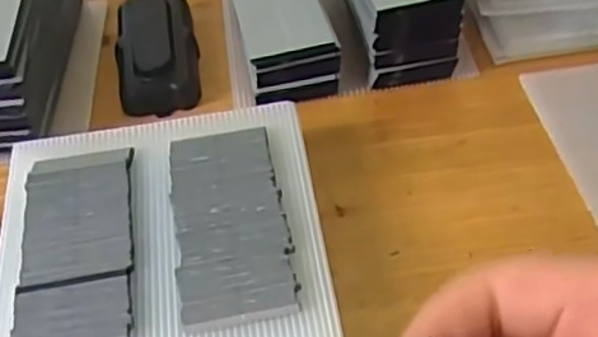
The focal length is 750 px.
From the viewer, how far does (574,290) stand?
0.551 feet

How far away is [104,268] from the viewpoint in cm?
35.5

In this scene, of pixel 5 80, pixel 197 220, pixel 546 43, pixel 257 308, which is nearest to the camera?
pixel 257 308

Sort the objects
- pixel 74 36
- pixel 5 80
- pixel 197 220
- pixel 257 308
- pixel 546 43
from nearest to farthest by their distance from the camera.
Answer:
1. pixel 257 308
2. pixel 197 220
3. pixel 5 80
4. pixel 546 43
5. pixel 74 36

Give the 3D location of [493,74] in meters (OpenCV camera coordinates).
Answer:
(0.123, -0.060, 0.472)

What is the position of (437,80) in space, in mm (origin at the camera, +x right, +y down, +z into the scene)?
(88, -56, 474)

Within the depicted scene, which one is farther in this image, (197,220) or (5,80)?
(5,80)

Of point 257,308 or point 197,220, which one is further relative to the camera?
point 197,220

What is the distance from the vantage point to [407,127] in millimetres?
449

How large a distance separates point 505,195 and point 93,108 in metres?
0.261

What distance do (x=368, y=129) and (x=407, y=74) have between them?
0.045m

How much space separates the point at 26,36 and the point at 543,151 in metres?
0.306

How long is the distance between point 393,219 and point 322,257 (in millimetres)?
67

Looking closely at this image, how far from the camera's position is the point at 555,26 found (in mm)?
473

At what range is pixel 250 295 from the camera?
33.6 centimetres

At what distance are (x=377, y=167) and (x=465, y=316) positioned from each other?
260 mm

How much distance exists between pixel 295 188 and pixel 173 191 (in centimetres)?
6.2

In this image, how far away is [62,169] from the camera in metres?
0.398

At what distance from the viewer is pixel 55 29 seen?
49.4 cm

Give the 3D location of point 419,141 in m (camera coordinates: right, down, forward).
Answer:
(0.071, -0.016, 0.440)

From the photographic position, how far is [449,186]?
0.414 metres

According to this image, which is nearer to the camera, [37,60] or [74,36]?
[37,60]

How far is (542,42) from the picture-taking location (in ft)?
1.549
